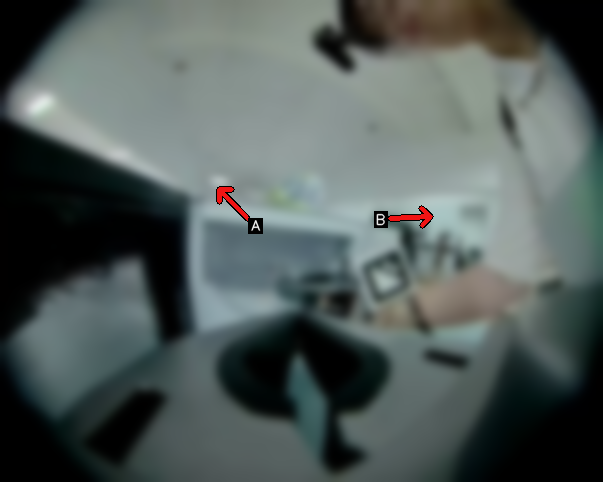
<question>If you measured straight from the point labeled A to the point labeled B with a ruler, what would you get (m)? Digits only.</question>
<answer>8.15</answer>
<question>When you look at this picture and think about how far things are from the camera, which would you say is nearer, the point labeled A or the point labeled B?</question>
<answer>point labeled B</answer>
